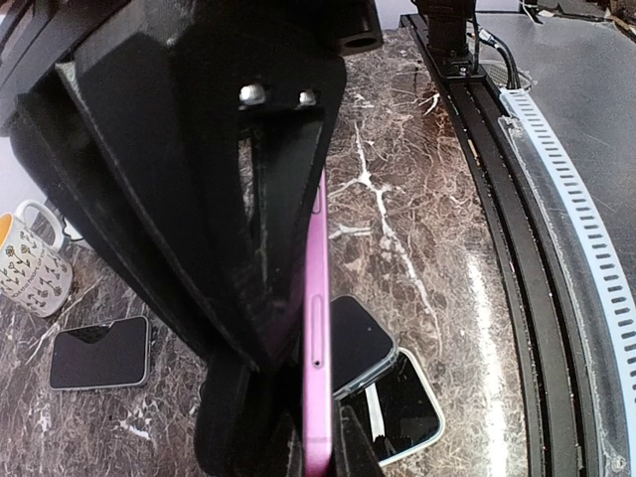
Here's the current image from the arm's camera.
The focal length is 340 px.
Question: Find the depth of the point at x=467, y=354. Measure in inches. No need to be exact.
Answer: 9 in

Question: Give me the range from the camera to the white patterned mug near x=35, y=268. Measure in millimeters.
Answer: 304 mm

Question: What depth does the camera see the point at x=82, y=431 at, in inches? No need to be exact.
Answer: 10 in

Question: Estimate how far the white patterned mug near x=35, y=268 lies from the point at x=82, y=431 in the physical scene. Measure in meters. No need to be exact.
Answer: 0.19 m

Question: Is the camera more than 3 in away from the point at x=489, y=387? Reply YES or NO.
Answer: YES

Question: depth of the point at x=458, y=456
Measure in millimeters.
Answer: 185 mm

